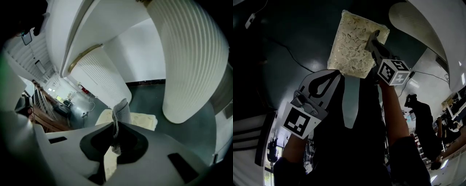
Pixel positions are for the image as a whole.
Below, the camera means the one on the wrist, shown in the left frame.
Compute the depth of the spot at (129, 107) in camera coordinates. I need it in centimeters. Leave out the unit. 69.0
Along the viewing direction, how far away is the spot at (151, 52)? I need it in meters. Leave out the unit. 0.418
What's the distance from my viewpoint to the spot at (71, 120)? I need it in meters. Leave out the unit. 1.343
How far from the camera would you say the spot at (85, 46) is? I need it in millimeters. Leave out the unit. 243
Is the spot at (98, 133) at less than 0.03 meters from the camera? no
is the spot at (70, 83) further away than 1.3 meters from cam yes
